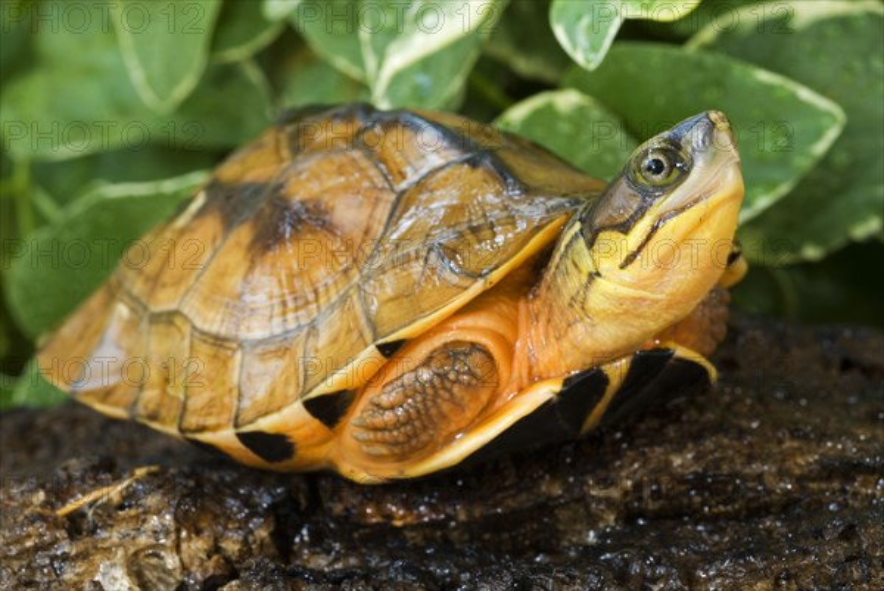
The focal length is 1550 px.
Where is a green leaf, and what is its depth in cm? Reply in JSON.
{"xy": [731, 90], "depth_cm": 33.6}
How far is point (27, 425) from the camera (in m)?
0.332
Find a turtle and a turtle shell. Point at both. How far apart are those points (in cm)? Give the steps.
Turtle: pixel (410, 292), depth ≈ 26.2 cm
Turtle shell: pixel (310, 273), depth ≈ 27.6 cm
Offset in the image plane ≈ 1.8 cm
Depth offset = 27.6 − 26.2 = 1.4 cm
Straight-line distance = √(offset in the image plane² + depth offset²) = √(1.8² + 1.4²) = 2.3 cm
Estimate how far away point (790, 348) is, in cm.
30.6
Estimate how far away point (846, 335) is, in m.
0.311
